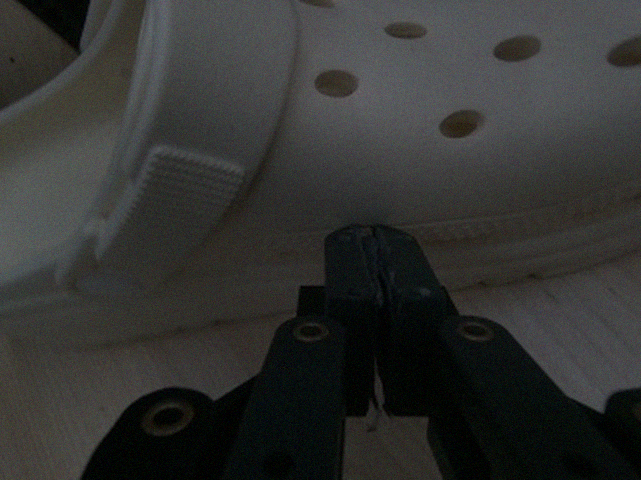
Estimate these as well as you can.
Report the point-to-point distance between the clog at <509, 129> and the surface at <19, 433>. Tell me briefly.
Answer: roughly 7.8 inches
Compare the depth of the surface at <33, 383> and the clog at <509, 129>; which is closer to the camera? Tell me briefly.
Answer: The clog at <509, 129> is nearer.
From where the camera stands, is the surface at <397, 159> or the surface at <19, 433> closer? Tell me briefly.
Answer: The nearer one is the surface at <397, 159>.
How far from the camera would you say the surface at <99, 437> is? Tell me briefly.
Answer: Roughly 6.2 inches from the viewpoint.
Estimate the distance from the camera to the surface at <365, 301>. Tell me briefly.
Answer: Depth: 3.0 inches.
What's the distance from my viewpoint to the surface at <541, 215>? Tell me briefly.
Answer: Estimated at 4.5 inches.
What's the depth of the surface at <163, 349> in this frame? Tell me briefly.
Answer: The camera is 6.4 inches from the surface at <163, 349>.
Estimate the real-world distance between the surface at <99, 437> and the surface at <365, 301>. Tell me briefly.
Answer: Straight line: 5.3 inches.
